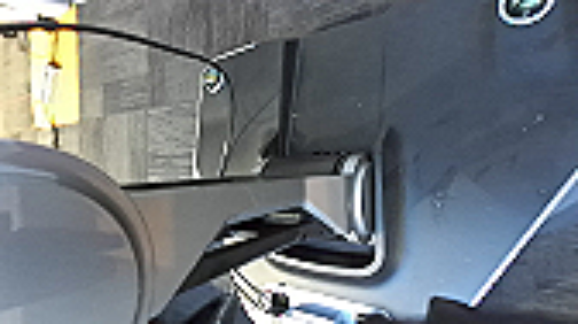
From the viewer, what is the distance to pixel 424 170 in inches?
16.55

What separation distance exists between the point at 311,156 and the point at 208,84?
1.155 feet

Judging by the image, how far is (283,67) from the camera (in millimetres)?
592

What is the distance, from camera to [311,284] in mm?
494

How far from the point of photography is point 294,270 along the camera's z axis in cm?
50.9

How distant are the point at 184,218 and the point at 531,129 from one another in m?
0.41

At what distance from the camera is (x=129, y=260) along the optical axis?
161 millimetres

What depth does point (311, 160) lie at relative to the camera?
44.5 centimetres

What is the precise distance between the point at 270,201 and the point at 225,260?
0.215ft

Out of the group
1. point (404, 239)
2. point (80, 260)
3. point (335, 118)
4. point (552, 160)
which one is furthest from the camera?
point (335, 118)

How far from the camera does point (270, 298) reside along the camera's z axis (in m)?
0.54

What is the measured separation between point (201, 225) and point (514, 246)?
37.0 centimetres

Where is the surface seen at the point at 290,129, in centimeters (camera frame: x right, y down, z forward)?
(1.9, -6.9, 58.4)

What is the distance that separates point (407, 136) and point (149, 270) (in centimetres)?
38.5

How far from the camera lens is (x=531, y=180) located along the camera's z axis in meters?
0.36

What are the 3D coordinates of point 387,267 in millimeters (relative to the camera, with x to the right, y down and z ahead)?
(154, 148, 435)

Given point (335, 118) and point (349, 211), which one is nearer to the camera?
point (349, 211)

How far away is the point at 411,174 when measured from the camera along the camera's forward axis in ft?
1.41

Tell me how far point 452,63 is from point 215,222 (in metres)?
0.39

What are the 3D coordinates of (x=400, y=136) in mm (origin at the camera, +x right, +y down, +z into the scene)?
(177, -42, 443)

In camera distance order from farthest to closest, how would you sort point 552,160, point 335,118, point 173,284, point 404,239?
point 335,118 → point 404,239 → point 552,160 → point 173,284

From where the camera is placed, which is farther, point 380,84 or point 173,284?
point 380,84
